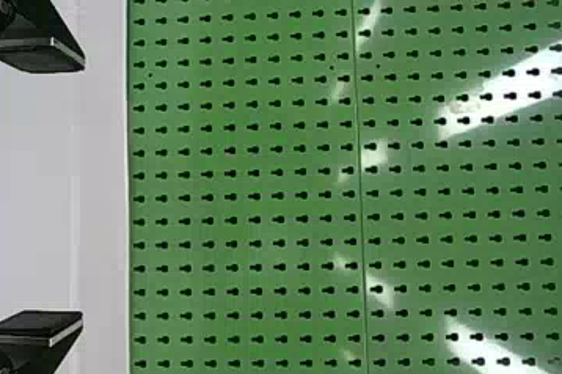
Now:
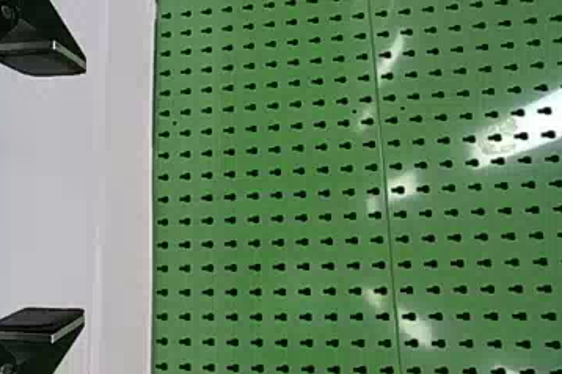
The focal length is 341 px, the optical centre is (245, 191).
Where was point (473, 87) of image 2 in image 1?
[445, 47]
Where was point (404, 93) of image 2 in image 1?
[380, 51]
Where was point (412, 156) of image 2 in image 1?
[384, 113]
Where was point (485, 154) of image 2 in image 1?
[453, 113]
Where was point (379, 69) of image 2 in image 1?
[357, 26]
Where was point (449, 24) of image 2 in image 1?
out of view
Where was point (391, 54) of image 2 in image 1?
[370, 10]
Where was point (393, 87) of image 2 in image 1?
[370, 44]
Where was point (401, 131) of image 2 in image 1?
[375, 88]
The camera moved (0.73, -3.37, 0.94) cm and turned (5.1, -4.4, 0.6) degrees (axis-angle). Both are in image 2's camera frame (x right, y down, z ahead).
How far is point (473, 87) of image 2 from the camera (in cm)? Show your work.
Match in image 1: (445, 47)
Lens distortion: small
With the camera's turn undone = (445, 47) rotated by (-5.1, 4.4, -0.6) degrees = (473, 73)
Parallax in y = 73 - 87 = -14 px
Pixels from centre = 73 - 191 = -118 px
Depth = (focal length * move down - pixels from centre * move ahead) / parallax = (341 * (-3.37) - (-118) * 0.94) / (-14) = (-1149.17 - (-110.92)) / (-14) = -1038.25 / (-14) = 74.2 cm
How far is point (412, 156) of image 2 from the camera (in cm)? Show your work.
Match in image 1: (384, 113)
Lens distortion: small
With the camera's turn undone = (384, 113) rotated by (-5.1, 4.4, -0.6) degrees = (412, 141)
Parallax in y = 141 - 156 = -15 px
Pixels from centre = 141 - 191 = -50 px
Depth = (focal length * move down - pixels from centre * move ahead) / parallax = (341 * (-3.37) - (-50) * 0.94) / (-15) = (-1149.17 - (-47)) / (-15) = -1102.17 / (-15) = 73.5 cm
